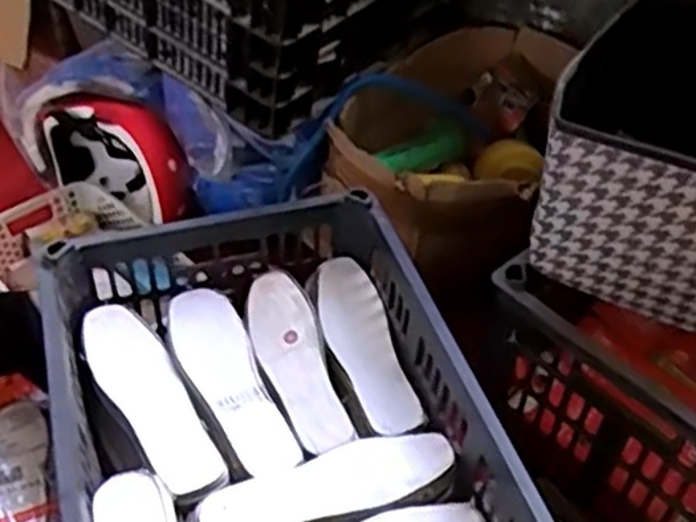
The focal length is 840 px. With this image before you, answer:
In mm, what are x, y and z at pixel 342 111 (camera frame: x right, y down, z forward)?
(-6, -180, 1017)

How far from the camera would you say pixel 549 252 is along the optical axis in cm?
80.2

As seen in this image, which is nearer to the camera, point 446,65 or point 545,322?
point 545,322

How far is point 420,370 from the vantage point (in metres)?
0.823

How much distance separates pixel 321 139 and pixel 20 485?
508 millimetres

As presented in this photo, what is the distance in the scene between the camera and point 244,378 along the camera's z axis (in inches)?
32.34

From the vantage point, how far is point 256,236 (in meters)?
0.892

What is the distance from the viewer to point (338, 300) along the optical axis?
913 mm

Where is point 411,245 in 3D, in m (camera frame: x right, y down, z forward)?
(0.074, -0.018, 0.981)

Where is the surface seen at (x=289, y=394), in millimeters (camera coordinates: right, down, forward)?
(-57, 131, 833)

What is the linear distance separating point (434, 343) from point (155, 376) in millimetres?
286

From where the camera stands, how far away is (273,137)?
37.97 inches

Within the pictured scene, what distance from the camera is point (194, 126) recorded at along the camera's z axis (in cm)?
105.2

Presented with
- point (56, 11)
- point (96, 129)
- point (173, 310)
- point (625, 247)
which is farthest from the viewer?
point (56, 11)

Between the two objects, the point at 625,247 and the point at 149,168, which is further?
the point at 149,168

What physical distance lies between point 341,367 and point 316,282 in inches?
4.51

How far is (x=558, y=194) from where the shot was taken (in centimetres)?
75.3

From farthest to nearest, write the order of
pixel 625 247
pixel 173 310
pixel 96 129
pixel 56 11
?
pixel 56 11, pixel 96 129, pixel 173 310, pixel 625 247

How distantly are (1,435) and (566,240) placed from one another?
0.644 m

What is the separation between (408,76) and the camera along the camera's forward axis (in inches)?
43.47

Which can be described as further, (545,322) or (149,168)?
(149,168)

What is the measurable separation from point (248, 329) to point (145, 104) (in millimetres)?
436

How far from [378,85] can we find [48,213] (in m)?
0.488
